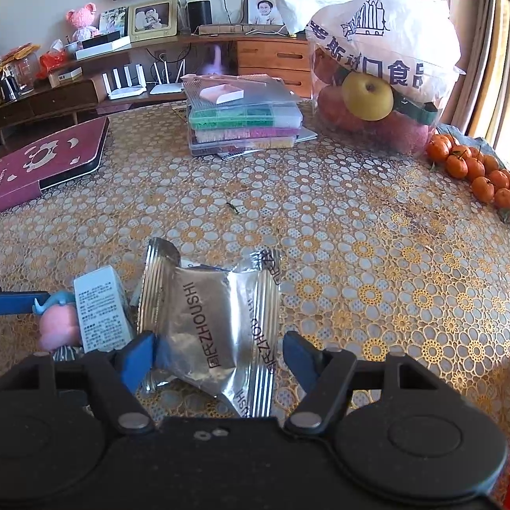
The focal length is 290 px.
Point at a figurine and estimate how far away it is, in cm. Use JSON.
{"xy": [60, 328], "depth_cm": 16.8}
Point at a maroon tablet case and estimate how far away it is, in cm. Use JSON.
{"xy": [71, 153], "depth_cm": 34.1}
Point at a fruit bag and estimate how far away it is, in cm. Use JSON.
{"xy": [385, 71], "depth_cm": 22.9}
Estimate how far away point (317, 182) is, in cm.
28.8
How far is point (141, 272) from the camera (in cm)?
23.0
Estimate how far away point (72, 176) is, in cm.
32.4
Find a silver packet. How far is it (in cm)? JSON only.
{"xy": [212, 321], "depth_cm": 14.6}
